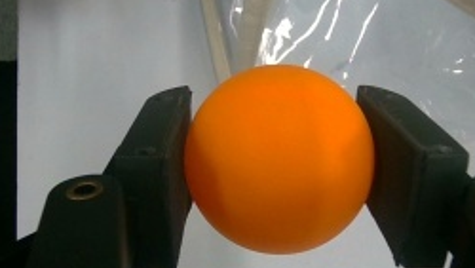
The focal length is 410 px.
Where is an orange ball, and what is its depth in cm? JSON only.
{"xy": [280, 143], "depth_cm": 8.7}
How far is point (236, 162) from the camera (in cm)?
8.7
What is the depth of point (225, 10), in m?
0.323
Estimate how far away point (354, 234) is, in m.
0.278
